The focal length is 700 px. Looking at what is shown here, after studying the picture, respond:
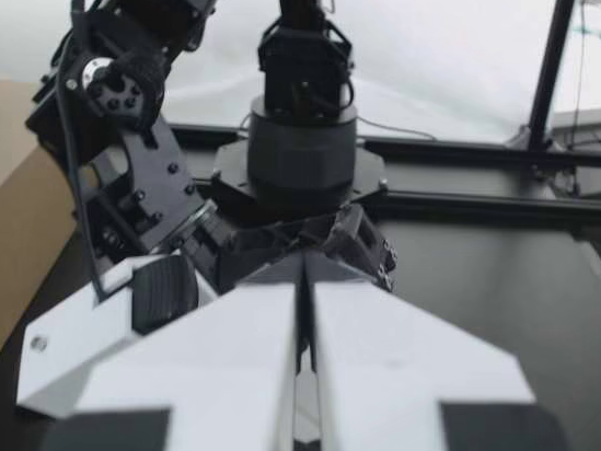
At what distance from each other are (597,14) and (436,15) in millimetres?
950

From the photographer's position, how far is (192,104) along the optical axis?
1.04 m

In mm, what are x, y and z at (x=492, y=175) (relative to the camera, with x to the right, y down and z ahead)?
(240, -63, 873)

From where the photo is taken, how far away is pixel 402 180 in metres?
0.85

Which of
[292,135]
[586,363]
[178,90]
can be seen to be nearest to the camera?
[586,363]

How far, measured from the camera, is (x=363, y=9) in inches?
38.04

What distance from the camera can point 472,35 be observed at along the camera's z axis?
3.057ft

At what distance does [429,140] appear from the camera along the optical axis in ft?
3.03

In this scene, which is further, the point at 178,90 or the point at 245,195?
the point at 178,90

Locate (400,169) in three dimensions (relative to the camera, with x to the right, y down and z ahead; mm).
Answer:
(125, -71, 877)

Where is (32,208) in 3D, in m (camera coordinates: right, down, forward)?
(-0.224, -0.014, 0.589)

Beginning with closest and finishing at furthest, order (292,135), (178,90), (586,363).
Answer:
(586,363)
(292,135)
(178,90)

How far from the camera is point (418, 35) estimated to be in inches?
37.73

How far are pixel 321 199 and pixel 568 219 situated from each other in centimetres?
28.1

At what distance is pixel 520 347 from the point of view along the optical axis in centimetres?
57.6

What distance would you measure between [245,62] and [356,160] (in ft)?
1.07

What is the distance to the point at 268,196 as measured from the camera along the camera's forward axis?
2.457ft

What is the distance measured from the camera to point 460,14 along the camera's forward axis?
92.5 centimetres

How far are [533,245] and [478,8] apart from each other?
357 millimetres

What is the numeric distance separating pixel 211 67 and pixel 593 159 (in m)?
0.56

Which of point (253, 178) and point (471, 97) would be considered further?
point (471, 97)

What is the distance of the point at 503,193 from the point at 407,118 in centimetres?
22.3

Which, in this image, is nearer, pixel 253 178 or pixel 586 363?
pixel 586 363
